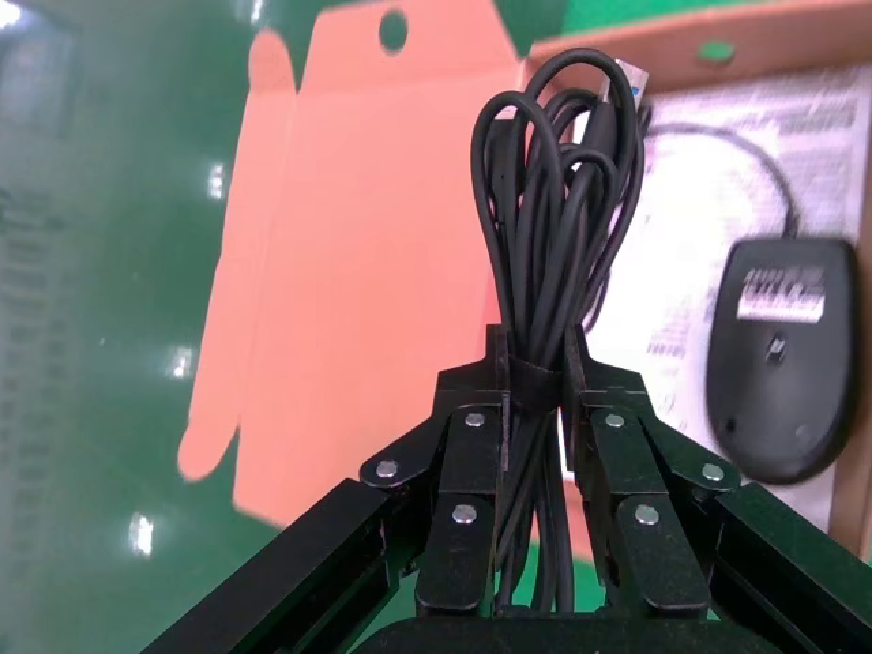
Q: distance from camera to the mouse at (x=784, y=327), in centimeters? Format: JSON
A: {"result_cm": 24.1}
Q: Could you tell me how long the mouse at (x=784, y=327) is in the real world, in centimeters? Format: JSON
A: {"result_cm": 10.0}
